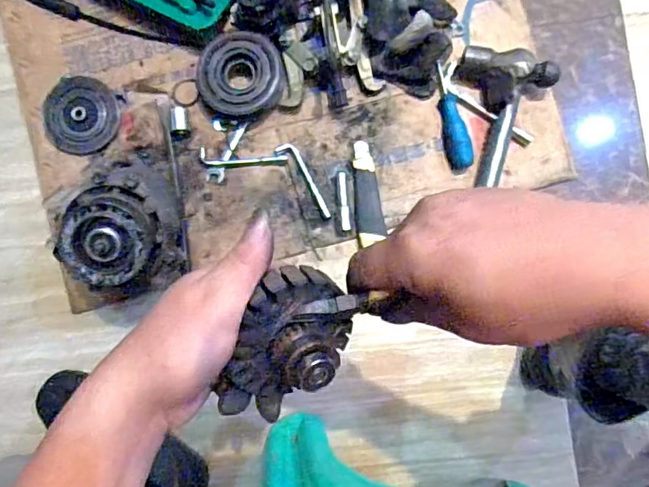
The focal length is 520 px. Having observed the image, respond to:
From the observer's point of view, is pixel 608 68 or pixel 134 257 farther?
pixel 608 68

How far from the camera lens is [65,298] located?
2.267ft

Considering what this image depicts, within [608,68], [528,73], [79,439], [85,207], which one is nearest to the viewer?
[79,439]

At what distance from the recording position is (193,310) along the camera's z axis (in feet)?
0.828

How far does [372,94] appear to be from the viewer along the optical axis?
720mm

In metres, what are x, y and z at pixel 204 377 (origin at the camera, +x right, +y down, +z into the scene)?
(-0.059, 0.066, 0.251)

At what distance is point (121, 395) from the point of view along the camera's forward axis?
0.805 feet

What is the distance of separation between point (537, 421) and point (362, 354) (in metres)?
0.243

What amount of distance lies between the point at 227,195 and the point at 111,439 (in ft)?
1.605

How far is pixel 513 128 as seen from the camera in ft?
2.337

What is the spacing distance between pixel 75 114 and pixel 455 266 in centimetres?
65.2

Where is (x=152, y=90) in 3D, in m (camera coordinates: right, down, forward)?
(-0.244, -0.216, 0.723)

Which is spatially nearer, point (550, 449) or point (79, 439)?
point (79, 439)

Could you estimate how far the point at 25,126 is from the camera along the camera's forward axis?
0.713m

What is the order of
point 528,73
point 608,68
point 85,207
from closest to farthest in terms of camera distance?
point 85,207, point 528,73, point 608,68

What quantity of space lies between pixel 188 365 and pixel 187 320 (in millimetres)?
22

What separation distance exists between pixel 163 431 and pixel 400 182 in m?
0.518

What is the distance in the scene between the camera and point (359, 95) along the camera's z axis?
28.55 inches

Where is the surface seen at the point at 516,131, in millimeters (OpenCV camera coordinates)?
(254, -148, 712)

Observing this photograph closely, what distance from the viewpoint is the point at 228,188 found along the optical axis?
27.66 inches

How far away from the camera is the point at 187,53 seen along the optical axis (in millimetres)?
720

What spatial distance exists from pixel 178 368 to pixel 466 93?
593 mm
